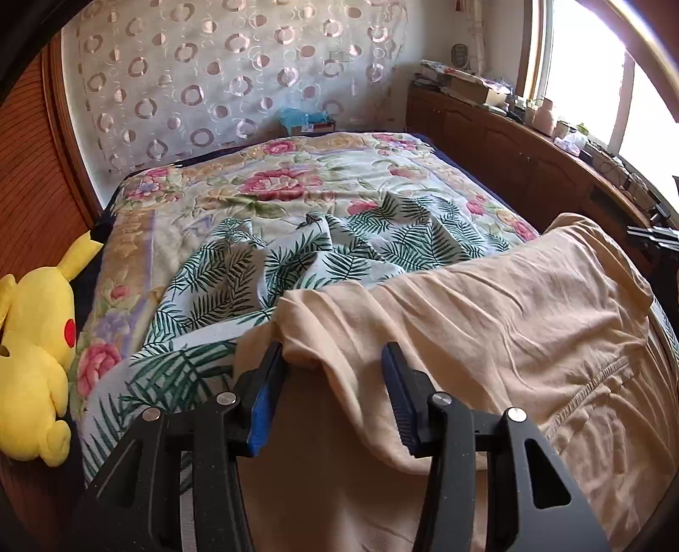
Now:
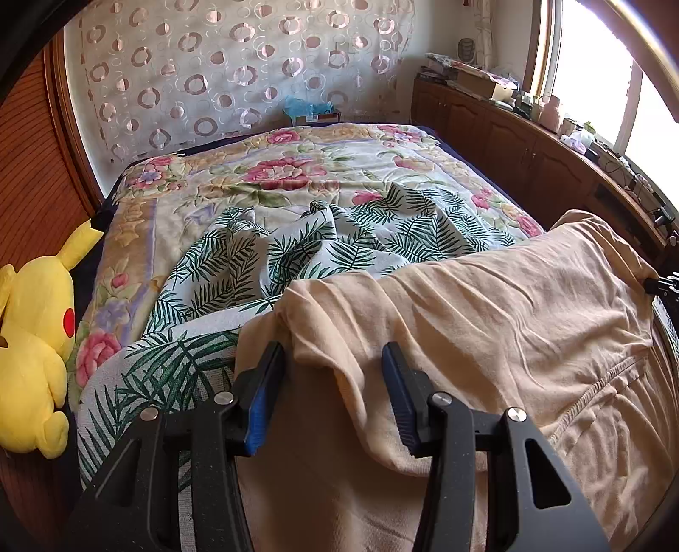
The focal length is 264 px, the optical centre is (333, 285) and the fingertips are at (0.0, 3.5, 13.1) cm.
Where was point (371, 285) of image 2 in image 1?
[363, 294]
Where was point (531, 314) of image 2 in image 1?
[521, 318]
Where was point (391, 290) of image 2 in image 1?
[382, 299]
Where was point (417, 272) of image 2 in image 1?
[406, 282]
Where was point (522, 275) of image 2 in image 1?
[511, 281]
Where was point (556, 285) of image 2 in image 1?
[546, 289]
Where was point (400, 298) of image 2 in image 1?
[391, 306]
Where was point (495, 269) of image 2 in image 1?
[484, 276]
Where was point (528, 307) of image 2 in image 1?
[517, 312]
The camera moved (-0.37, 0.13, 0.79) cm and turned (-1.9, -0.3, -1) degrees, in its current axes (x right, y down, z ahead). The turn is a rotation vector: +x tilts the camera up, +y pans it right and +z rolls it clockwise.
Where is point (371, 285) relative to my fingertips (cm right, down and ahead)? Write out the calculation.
In image 1: (363, 294)
Lens distortion: small
With the camera's turn undone = (363, 294) rotated by (1.9, 0.3, 1) degrees = (364, 286)
Parallax in x = 364 − 371 = -7 px, too small to triangulate
Estimated depth ≈ 13.8 cm
Right of the camera = (x − centre x) × depth ÷ focal length = (371 − 333) × 13.8 ÷ 264 = 2.0 cm
Down from the camera = (y − centre y) × depth ÷ focal length = (285 − 285) × 13.8 ÷ 264 = 0.0 cm
From the fingertips = (right, down, depth) − fingertips = (2.0, 0.0, 13.8) − (0.0, 3.5, 13.1) = (2.0, -3.5, 0.7) cm
If I closed now, would that point be between the fingertips? no
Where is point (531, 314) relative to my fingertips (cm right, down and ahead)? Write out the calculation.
In image 1: (521, 318)
Lens distortion: too large to triangulate
Estimated depth ≈ 13.7 cm
Right of the camera ≈ 13.2 cm
Down from the camera ≈ 1.9 cm
From the fingertips = (right, down, depth) − fingertips = (13.2, 1.9, 13.7) − (0.0, 3.5, 13.1) = (13.2, -1.6, 0.6) cm
If I closed now, would that point be between the fingertips? no
